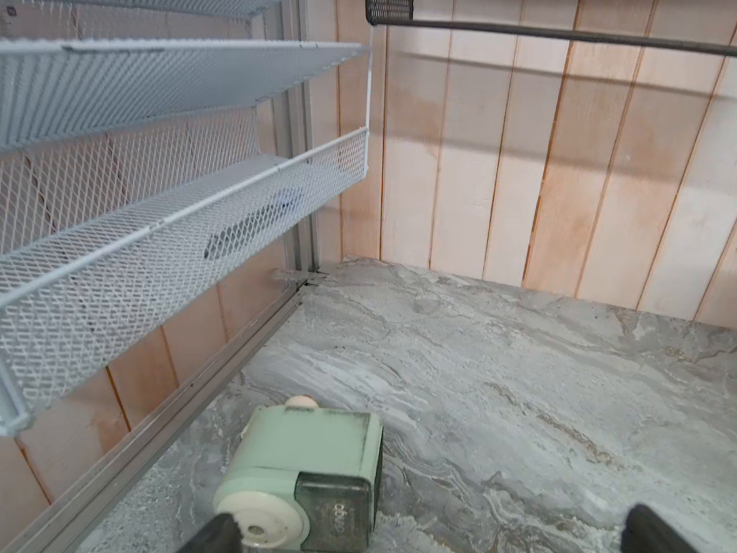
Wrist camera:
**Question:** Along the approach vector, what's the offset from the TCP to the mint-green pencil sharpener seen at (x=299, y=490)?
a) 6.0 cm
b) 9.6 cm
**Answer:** b)

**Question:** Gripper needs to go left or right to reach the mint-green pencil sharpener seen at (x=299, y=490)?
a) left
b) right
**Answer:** a)

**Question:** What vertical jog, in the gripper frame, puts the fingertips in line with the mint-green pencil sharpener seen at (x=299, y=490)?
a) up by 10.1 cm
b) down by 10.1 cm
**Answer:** b)

